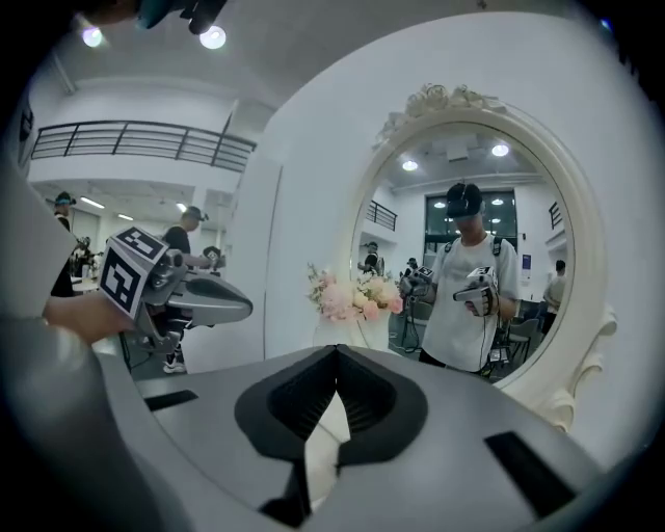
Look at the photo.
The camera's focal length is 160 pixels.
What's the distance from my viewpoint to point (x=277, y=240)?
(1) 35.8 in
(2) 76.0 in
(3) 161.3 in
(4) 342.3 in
(1)

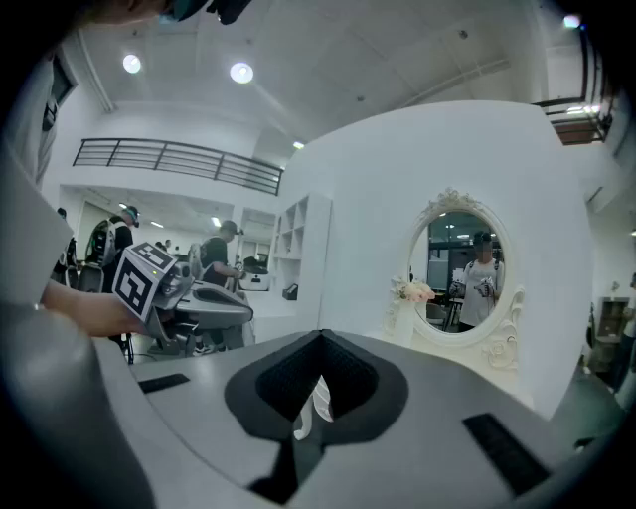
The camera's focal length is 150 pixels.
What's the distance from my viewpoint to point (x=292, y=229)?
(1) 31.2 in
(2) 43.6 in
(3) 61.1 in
(3)

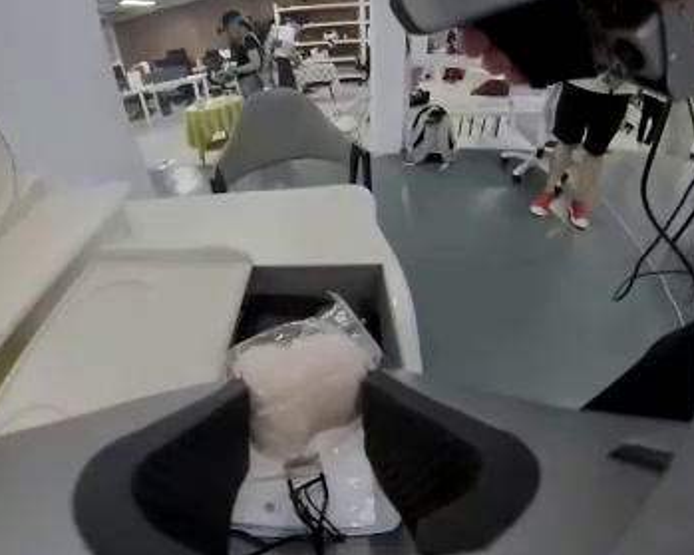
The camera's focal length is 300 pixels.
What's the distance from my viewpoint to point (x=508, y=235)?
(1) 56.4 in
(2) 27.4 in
(1)

